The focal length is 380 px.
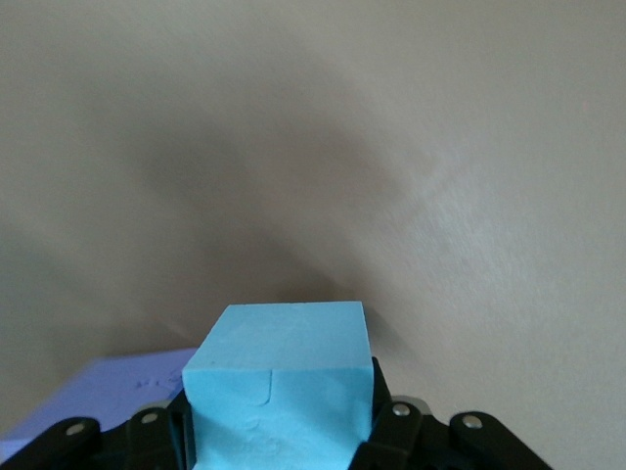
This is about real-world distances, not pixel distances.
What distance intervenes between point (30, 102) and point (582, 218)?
25.5 cm

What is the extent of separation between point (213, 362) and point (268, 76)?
4.65 inches

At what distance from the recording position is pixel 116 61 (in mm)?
168

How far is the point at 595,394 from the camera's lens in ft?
0.577

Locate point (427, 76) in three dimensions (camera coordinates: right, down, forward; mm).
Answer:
(47, -67, 158)

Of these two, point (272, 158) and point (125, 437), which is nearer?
point (125, 437)

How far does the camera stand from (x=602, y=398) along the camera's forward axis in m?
0.176

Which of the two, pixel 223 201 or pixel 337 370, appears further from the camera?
pixel 223 201

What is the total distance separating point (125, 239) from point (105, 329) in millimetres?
50

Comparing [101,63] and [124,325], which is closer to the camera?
[101,63]

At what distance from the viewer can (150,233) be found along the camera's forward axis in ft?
0.594

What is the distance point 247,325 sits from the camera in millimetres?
146

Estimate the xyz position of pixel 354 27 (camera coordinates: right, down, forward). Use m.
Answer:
(0.016, -0.087, 0.157)

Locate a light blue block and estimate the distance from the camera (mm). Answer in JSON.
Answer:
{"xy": [279, 367], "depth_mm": 115}

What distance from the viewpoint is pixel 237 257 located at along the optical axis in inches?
7.07

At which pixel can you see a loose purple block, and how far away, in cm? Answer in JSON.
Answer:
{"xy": [108, 392], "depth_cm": 15.9}

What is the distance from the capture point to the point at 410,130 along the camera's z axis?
162 mm

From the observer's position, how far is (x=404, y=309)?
0.177 meters

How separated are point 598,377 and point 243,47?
0.220 m
